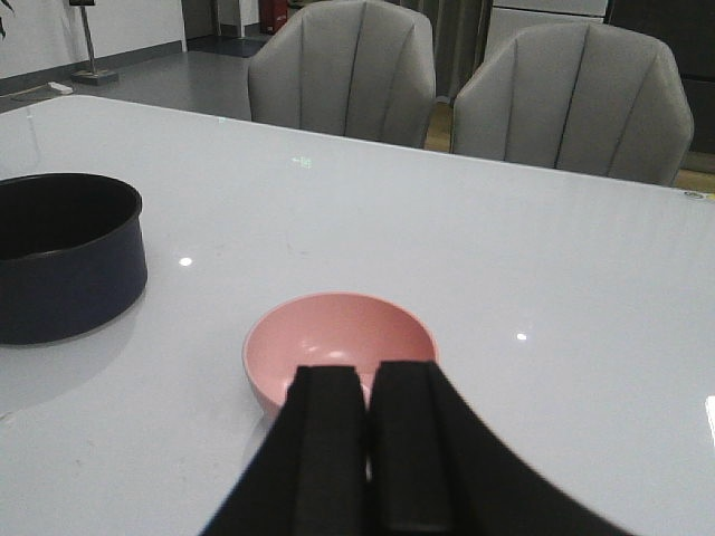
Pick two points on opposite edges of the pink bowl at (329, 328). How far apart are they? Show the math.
Physical span ≈ 13.5 cm
Edge pixels: (244, 365), (427, 330)
Span in the image = √((427 − 244)² + (365 − 330)²) = 186 px
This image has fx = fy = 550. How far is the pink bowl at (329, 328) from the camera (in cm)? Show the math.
Distance = focal length × physical span ÷ span in the image = 550 × 13.5 ÷ 186 = 39.9 cm
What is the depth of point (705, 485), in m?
0.368
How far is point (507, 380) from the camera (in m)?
0.446
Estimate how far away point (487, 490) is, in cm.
7.1
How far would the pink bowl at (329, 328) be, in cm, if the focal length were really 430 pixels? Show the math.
Distance = focal length × physical span ÷ span in the image = 430 × 13.5 ÷ 186 = 31.2 cm
